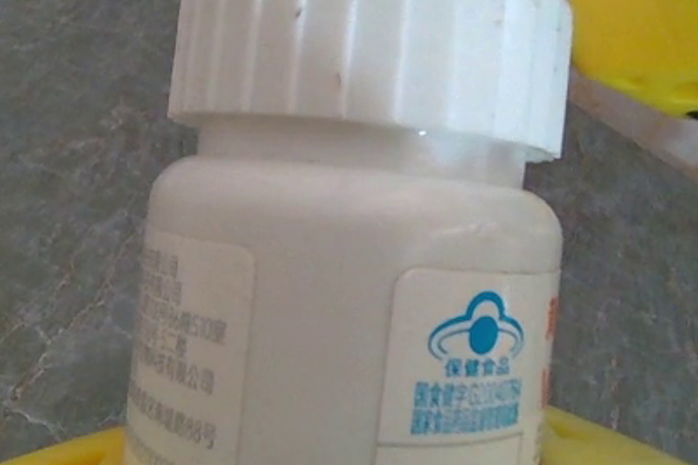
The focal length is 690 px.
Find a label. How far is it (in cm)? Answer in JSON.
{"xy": [465, 384], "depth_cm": 5.5}
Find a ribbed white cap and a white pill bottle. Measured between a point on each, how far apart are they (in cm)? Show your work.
Ribbed white cap: pixel (395, 33), depth ≈ 5.5 cm
White pill bottle: pixel (354, 260), depth ≈ 5.3 cm
Difference across the image ≈ 1.8 cm
Depth difference = 5.5 − 5.3 = 0.2 cm
Total distance = √(difference across the image² + depth difference²) = √(1.8² + 0.2²) = 1.8 cm
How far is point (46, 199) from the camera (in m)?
0.35
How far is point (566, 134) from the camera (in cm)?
55.9
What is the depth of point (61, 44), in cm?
44.1
